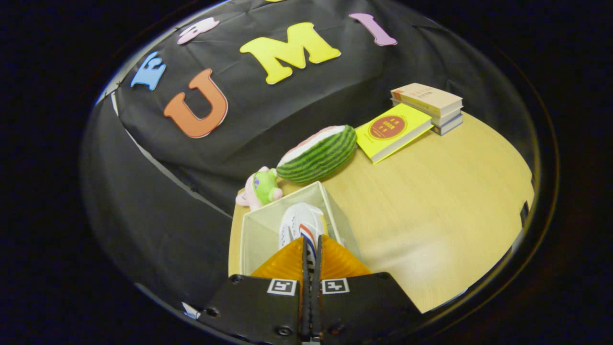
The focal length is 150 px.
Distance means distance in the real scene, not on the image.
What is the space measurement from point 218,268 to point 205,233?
9.90 inches

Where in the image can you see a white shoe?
[301,222]

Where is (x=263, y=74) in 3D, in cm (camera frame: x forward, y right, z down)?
(47.9, -19.6, -46.8)

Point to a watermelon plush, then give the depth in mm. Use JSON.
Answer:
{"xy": [318, 153], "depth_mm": 438}

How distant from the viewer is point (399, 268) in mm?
216

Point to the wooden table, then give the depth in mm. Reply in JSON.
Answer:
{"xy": [430, 201], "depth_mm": 285}

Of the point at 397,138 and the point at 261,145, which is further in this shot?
the point at 261,145

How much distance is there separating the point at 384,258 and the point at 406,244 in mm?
58

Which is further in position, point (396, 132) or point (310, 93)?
point (310, 93)

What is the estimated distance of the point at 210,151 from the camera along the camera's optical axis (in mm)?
636

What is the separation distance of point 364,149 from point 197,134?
29.18 inches

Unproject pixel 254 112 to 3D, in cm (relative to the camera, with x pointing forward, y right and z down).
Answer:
(57.4, -24.1, -30.1)

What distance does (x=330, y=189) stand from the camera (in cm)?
48.3

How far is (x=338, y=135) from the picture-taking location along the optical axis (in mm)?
455

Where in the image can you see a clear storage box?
(258,230)

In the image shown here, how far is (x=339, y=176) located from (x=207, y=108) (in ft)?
2.159

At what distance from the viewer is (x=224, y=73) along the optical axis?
0.429 meters

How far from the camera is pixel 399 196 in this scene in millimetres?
346

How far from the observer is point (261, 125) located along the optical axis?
616mm

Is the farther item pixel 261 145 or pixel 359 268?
pixel 261 145

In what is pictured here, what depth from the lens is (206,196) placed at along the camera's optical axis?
80.8 cm
